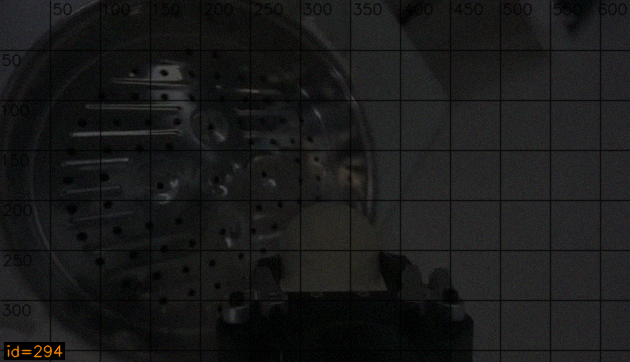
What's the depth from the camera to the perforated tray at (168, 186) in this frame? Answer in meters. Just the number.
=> 0.295
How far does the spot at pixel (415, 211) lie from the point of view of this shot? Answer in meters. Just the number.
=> 0.598
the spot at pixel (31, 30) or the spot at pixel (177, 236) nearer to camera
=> spot at pixel (177, 236)
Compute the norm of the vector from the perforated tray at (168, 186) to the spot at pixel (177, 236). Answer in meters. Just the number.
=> 0.047
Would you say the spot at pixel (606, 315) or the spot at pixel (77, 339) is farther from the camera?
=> spot at pixel (606, 315)
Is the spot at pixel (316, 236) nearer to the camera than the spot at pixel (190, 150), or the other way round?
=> spot at pixel (316, 236)
